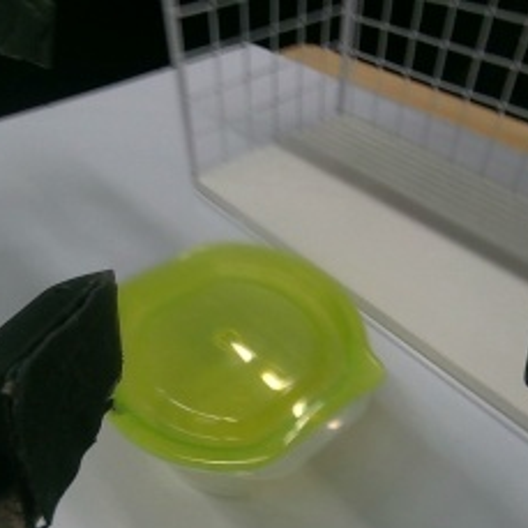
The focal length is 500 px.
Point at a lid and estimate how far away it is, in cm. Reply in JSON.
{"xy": [252, 363], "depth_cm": 19.0}
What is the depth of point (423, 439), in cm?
22.7
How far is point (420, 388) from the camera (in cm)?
24.7
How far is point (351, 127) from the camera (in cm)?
40.9
